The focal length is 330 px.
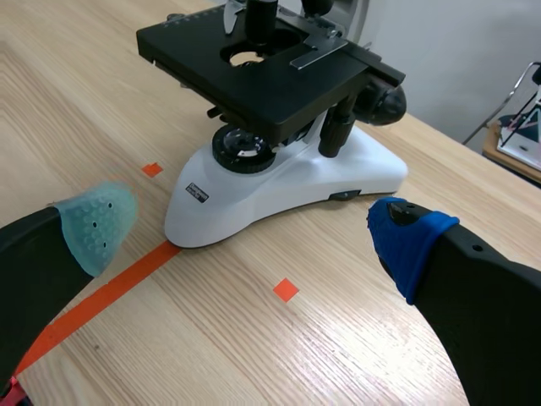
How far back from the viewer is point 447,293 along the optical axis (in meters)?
0.085

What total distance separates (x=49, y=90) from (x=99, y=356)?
1.257 feet

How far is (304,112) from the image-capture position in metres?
0.211

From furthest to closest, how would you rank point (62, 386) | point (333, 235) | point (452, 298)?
point (333, 235) > point (62, 386) > point (452, 298)

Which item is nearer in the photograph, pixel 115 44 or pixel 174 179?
pixel 174 179

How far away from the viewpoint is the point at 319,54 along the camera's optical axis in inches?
9.94

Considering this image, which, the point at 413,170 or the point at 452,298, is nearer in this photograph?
the point at 452,298

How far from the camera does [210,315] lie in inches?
12.00

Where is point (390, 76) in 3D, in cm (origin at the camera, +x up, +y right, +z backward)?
(9.6, 8.8, -25.3)

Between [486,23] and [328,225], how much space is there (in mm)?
1179

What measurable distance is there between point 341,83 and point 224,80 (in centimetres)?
8.3

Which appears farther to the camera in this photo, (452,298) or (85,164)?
(85,164)

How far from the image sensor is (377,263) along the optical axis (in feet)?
1.206

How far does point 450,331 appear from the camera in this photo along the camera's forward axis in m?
0.085

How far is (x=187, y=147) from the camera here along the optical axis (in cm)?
43.2

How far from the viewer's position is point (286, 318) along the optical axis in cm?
31.4

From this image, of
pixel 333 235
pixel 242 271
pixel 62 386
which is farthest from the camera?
pixel 333 235

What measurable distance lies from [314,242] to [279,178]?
0.086 metres

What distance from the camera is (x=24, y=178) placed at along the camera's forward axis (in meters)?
0.364

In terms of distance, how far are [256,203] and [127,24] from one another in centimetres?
49.4

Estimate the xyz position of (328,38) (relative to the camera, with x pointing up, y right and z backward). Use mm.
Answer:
(135, 43, -272)

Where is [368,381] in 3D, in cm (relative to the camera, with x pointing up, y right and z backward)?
(-16.0, 8.2, -29.0)

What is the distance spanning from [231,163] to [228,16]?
0.125 meters
